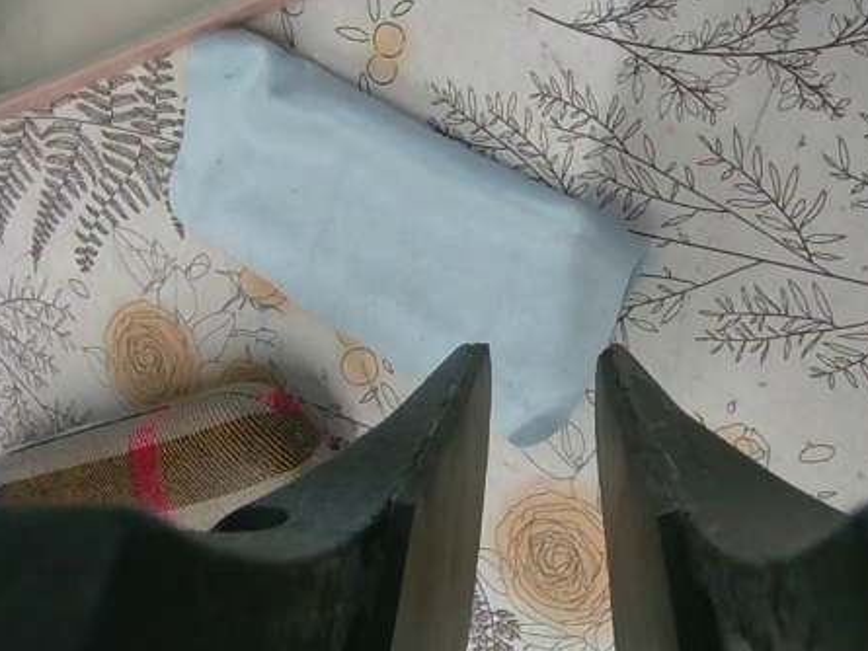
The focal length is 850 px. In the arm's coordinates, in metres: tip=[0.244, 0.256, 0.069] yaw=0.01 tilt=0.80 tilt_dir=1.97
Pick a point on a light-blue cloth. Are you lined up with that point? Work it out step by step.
Light-blue cloth: at (441, 256)
Spot straight below the gripper: (638, 294)
Gap right in the picture: about -0.054 m
Gap up in the picture: about 0.008 m
Picture right, in the arm's axes = (cos(yaw), sin(yaw)) = (cos(0.01), sin(0.01)) = (1.000, 0.010)
Picture up, in the arm's axes = (-sin(yaw), cos(yaw)) = (-0.010, 1.000)
Move = gap right * picture right + gap up * picture up = -0.054 * (1.000, 0.010) + 0.008 * (-0.010, 1.000) = (-0.054, 0.007) m
Goal = tip + move = (0.244, 0.256) + (-0.054, 0.007) = (0.190, 0.263) m
Distance to move = sqrt((-0.054)^2 + 0.007^2) = 0.054 m
Lined up (within 0.02 m)? 0.054 >= 0.02, so no
